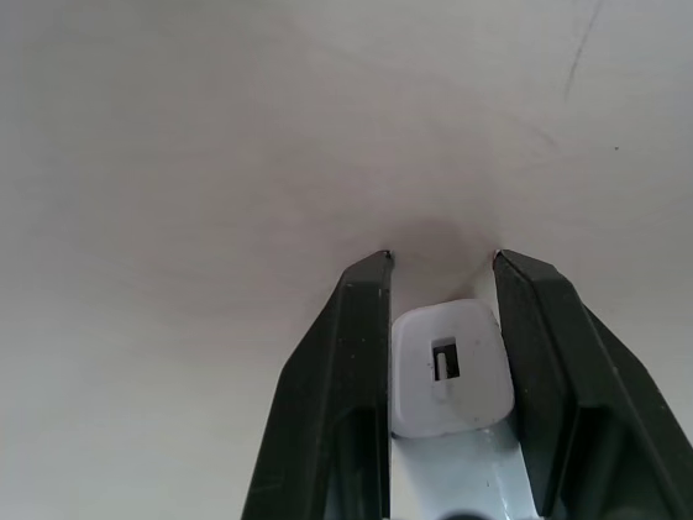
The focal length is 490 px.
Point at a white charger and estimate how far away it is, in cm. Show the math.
Pixel: (451, 372)
Edges: (434, 305), (456, 431)
Apparent size = sqrt((456 - 434)^2 + (431 - 305)^2) = 128 px
Real size ≈ 2.3 cm
Depth = focal length * real size / apparent size = 490 * 2.3 / 128 = 8.8 cm
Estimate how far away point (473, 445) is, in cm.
7.7
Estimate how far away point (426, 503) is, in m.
0.082
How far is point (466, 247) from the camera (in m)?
0.103
